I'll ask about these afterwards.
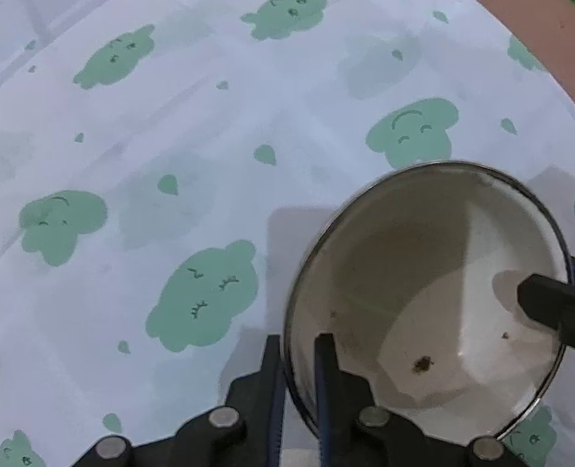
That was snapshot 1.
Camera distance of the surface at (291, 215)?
approximately 19.8 cm
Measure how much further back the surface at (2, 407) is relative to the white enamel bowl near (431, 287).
approximately 2.2 cm
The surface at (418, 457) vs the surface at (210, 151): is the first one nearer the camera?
yes
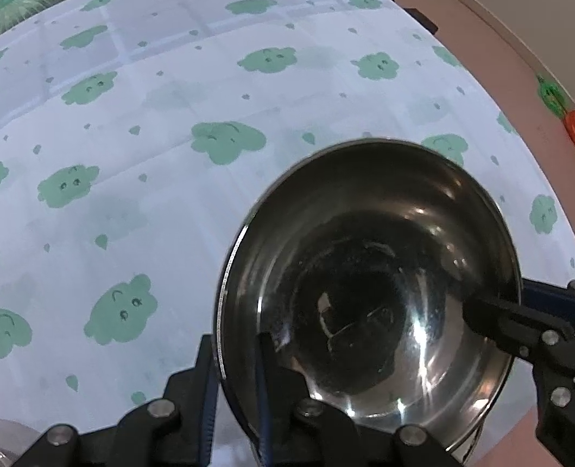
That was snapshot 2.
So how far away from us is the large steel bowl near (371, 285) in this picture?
approximately 14.1 cm
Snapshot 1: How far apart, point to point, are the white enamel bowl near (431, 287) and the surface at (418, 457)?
approximately 9.5 cm
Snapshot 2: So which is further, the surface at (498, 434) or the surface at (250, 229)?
the surface at (498, 434)
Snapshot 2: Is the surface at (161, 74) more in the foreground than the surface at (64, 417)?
no
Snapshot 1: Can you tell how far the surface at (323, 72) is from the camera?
approximately 21.9 cm
